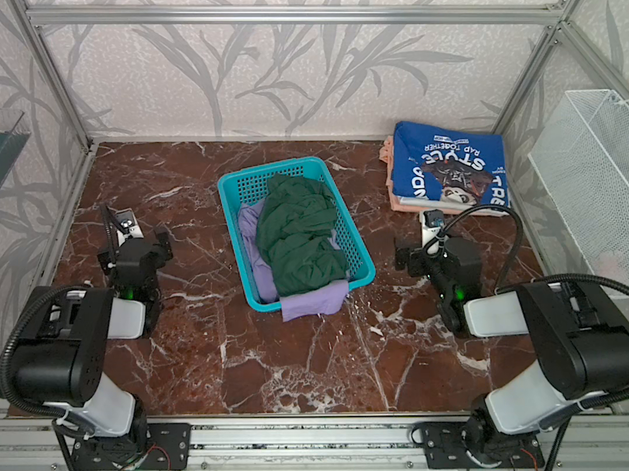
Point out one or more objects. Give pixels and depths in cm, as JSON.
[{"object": "aluminium back crossbar", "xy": [518, 15], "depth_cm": 96.7}, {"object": "aluminium frame rail base", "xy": [29, 448], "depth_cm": 75.9}]
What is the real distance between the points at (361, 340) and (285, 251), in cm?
23.5
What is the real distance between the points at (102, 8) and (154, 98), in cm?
27.3
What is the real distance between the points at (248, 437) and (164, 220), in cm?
51.4
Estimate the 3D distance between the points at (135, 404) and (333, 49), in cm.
86.3
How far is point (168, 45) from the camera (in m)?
1.05
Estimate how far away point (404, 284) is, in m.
0.95
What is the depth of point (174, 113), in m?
1.22
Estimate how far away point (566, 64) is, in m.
1.00
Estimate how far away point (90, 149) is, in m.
1.26
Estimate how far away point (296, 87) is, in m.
1.16
